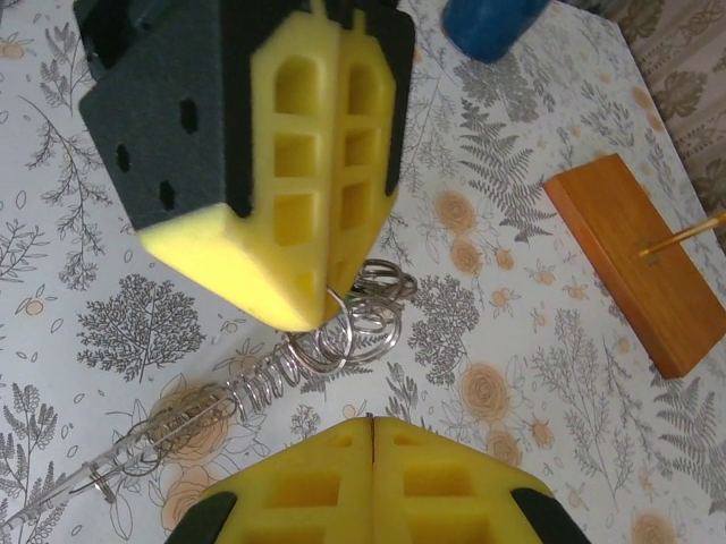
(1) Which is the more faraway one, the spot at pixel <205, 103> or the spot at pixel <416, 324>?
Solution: the spot at pixel <416, 324>
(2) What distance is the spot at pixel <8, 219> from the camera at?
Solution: 238 millimeters
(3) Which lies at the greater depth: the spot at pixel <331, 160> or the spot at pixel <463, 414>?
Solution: the spot at pixel <463, 414>
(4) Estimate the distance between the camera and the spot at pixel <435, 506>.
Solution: 60 millimeters
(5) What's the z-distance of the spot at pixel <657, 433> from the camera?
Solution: 366 millimeters
